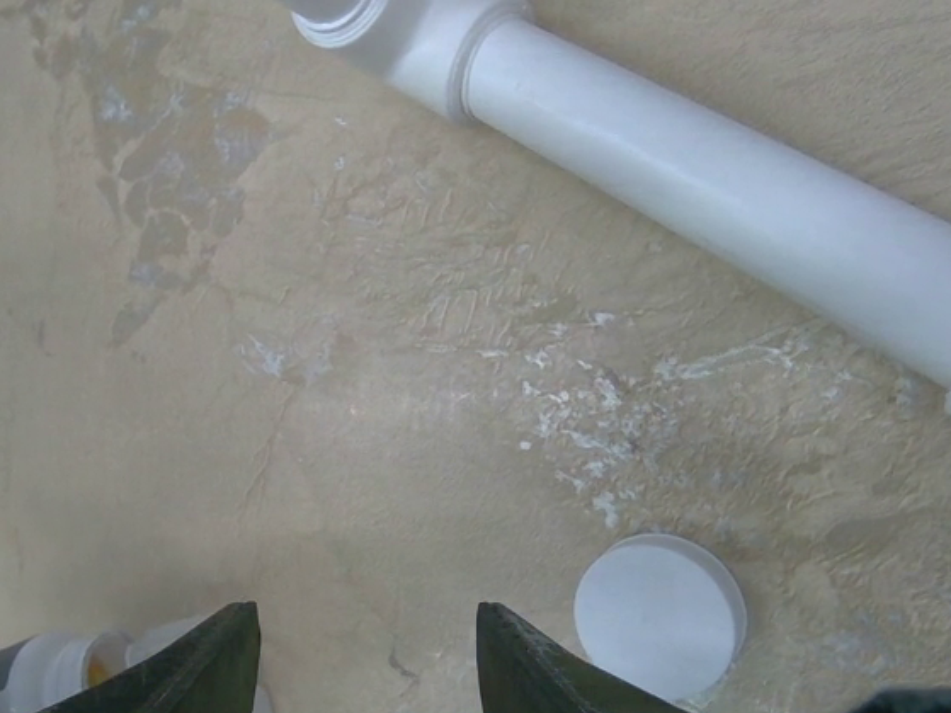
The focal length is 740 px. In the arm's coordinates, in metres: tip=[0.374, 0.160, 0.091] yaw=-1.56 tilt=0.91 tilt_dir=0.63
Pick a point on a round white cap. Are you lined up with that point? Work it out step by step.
Round white cap: pixel (659, 594)
Where the gripper would land if lowered vertically: (528, 535)
Gap right in the picture ≈ 0.039 m
Gap up in the picture ≈ -0.009 m
Picture right, in the arm's axes = (cos(yaw), sin(yaw)) = (cos(-1.56), sin(-1.56)) = (0.011, -1.000)
Picture up, in the arm's axes = (-sin(yaw), cos(yaw)) = (1.000, 0.011)
Move = gap right × picture right + gap up × picture up = 0.039 × (0.011, -1.000) + (-0.009) × (1.000, 0.011) = (-0.009, -0.039) m
Goal = tip + move = (0.374, 0.160) + (-0.009, -0.039) = (0.365, 0.121) m
Length of the move = √((-0.009)² + (-0.039)²) = 0.040 m
Lined up (within 0.02 m)? 0.040 ≥ 0.02, so no
